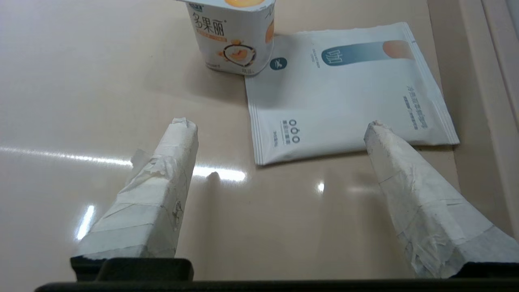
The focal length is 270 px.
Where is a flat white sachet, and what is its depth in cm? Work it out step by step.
Position in the image: (344, 89)
Edges: (247, 102), (435, 82)
Size in pixels = √((435 - 247)² + (102 - 82)²) = 189 px
Physical size ≈ 12.3 cm
Depth = focal length · physical size / size in pixels = 270 · 12.3 / 189 = 17.6 cm
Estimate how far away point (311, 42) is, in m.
0.189
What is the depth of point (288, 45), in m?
0.188
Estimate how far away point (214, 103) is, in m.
0.173
